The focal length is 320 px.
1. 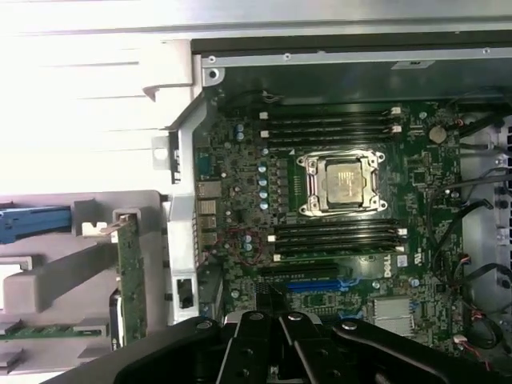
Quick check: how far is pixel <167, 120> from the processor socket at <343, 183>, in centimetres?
Roughly 21.8 centimetres
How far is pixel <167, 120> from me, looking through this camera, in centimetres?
Roughly 21.1 centimetres
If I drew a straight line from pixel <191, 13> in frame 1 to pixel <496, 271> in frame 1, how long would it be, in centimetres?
Roughly 48.0 centimetres
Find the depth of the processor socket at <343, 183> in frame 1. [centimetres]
Roughly 35.6 centimetres
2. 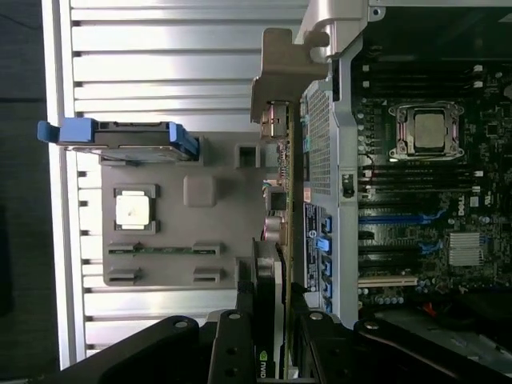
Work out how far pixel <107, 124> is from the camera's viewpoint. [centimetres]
Roughly 27.0 centimetres
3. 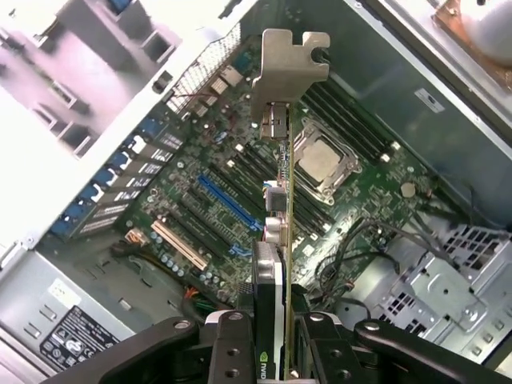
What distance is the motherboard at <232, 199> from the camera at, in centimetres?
Roughly 40.3 centimetres
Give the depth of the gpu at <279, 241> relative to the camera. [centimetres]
Roughly 14.5 centimetres
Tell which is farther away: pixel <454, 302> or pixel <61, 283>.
Pixel <454, 302>
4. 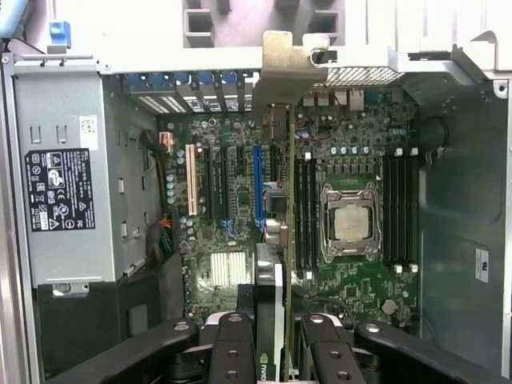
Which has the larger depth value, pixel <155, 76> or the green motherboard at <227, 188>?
The green motherboard at <227, 188>
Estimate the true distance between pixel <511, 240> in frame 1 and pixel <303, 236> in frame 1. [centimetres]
Roughly 25.6 centimetres
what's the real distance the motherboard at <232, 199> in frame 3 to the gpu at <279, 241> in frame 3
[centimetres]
Roughly 26.2 centimetres
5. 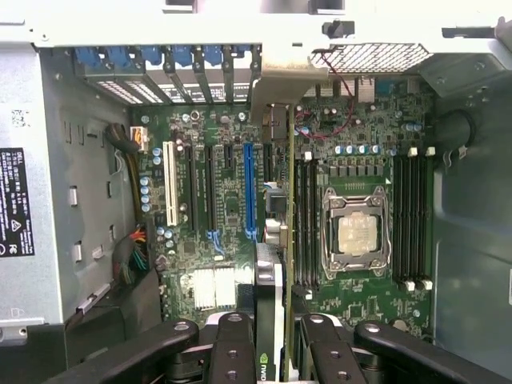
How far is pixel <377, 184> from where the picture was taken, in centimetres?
Roughly 34.6 centimetres
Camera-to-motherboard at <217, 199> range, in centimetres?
Roughly 33.7 centimetres
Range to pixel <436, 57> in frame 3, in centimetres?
Roughly 25.7 centimetres
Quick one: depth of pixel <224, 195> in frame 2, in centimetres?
Roughly 42.6 centimetres
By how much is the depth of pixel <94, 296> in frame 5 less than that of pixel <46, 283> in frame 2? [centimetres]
107.0 centimetres
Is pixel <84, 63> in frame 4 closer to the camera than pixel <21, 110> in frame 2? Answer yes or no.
Yes
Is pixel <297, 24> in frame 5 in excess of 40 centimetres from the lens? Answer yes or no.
No
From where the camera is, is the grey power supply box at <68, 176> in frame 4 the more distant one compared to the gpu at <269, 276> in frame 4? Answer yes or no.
Yes
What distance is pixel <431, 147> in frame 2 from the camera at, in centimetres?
Roughly 41.1 centimetres
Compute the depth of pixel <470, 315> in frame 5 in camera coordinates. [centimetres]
Roughly 30.3 centimetres
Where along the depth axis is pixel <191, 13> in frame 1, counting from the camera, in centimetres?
Roughly 36.8 centimetres
